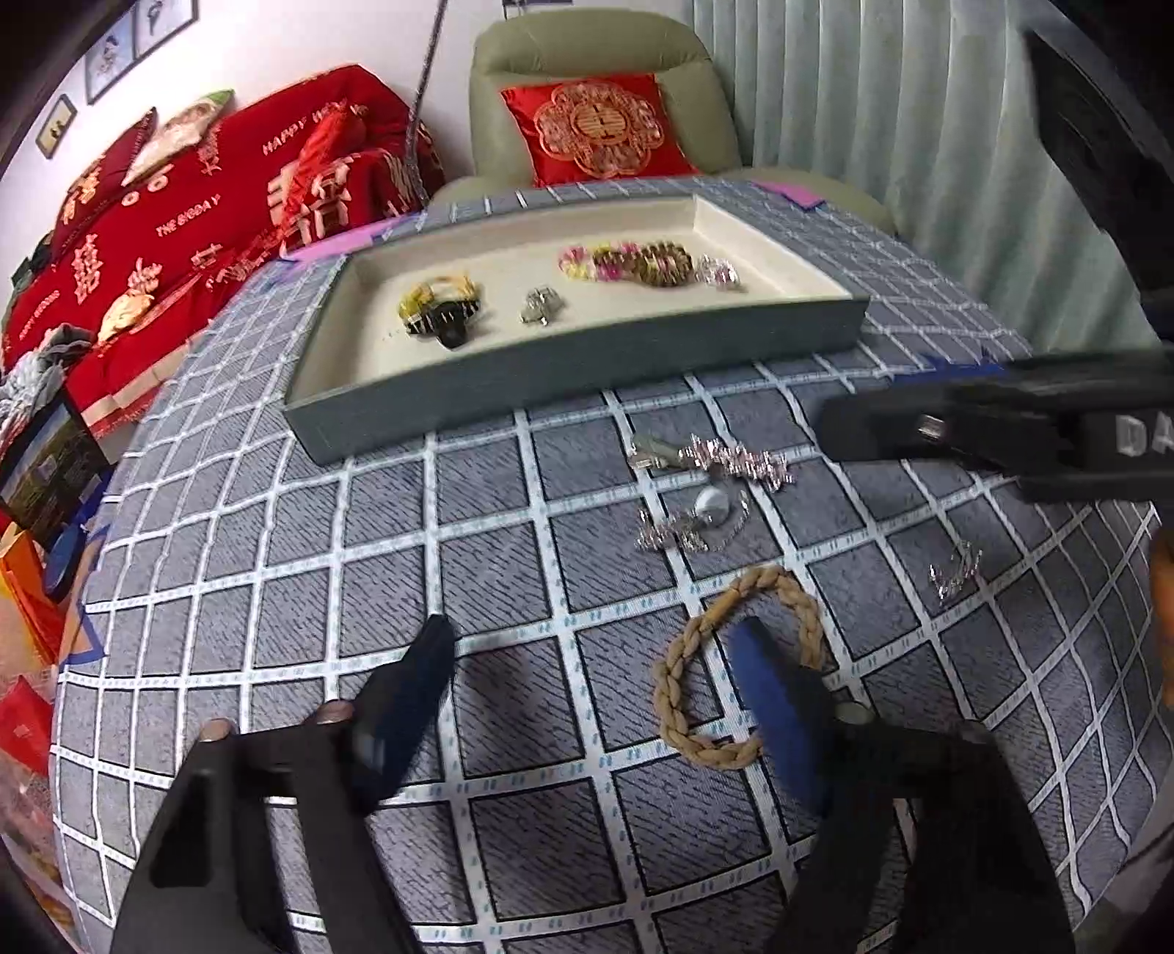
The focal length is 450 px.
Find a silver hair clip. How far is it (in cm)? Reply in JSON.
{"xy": [698, 455], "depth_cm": 16.7}
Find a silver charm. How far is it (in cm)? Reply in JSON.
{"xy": [968, 558], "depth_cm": 13.4}
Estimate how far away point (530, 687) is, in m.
0.119
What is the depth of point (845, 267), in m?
0.300
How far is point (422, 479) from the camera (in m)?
0.168
